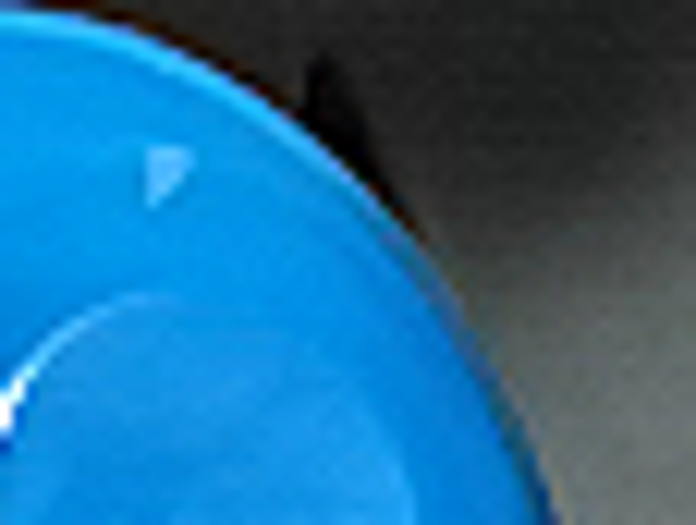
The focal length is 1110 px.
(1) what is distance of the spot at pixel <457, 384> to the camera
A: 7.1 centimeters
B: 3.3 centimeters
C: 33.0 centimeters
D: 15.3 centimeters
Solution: D: 15.3 centimeters
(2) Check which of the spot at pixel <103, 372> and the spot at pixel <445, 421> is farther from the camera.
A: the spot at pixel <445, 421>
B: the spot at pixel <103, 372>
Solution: B: the spot at pixel <103, 372>
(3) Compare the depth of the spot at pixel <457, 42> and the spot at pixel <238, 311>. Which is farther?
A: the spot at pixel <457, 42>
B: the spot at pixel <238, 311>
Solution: A: the spot at pixel <457, 42>
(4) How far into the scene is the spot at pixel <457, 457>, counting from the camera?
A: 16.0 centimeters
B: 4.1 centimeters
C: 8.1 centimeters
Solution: A: 16.0 centimeters
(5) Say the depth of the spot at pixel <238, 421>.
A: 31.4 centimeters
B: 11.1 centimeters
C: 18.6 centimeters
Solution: C: 18.6 centimeters
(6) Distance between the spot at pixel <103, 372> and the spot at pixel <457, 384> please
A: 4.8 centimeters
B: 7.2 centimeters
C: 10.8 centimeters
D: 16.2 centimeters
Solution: B: 7.2 centimeters
